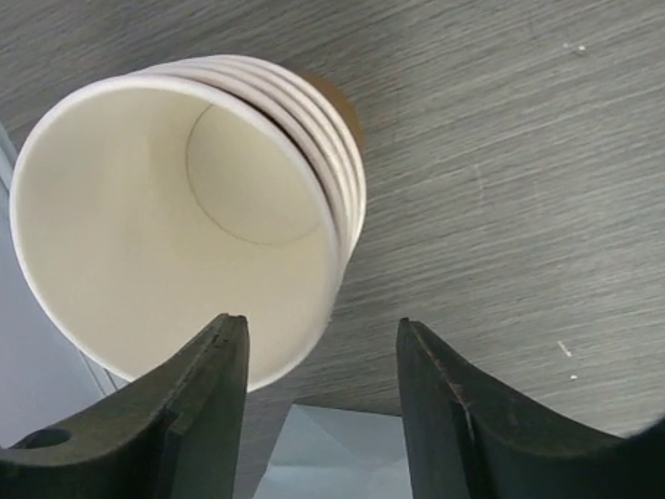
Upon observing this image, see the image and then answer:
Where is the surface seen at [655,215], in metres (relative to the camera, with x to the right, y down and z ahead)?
(0.146, -0.015, 0.260)

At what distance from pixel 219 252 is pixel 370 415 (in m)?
0.152

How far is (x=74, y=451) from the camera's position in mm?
63

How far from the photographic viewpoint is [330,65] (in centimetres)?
26.3

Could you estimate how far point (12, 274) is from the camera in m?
0.376

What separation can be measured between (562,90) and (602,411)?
0.552 ft

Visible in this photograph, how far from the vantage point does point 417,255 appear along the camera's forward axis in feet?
0.949

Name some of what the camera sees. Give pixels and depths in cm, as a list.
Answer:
- takeout coffee cup (158,215): 20.8 cm

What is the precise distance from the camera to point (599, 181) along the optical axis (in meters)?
0.259

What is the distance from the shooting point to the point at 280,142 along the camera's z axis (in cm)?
13.7

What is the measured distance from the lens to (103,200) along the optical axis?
176 mm

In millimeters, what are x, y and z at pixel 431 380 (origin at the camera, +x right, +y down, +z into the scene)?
(17, 22, 99)

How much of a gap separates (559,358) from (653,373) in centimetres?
4.6

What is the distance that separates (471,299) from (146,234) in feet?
0.547

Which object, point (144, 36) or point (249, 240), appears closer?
point (249, 240)

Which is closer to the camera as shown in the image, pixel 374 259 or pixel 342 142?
pixel 342 142

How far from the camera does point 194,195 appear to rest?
236mm
